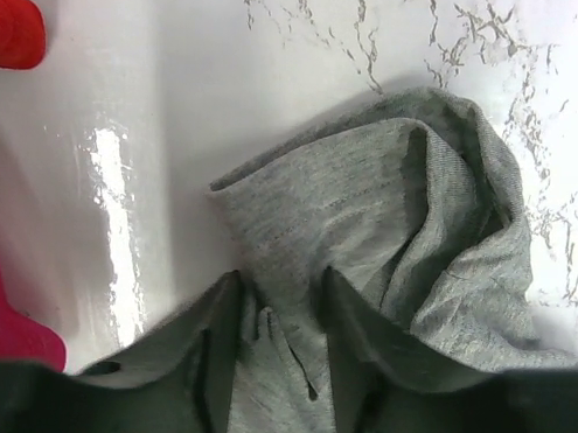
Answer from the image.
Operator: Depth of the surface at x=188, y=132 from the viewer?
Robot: 5.2 inches
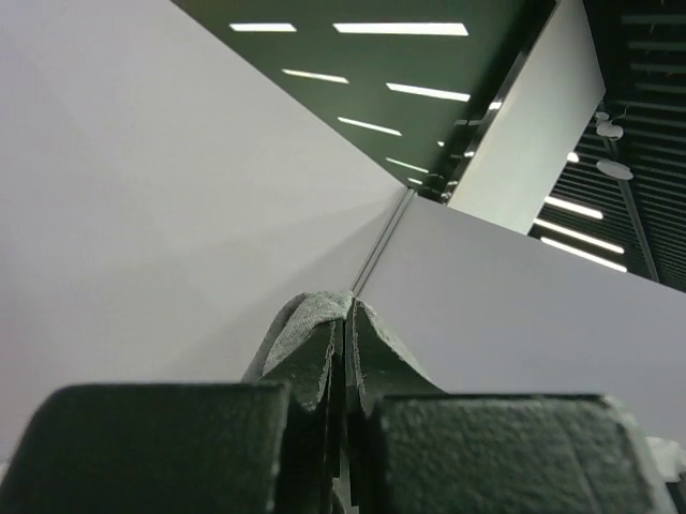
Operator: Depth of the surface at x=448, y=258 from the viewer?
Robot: 46.1 inches
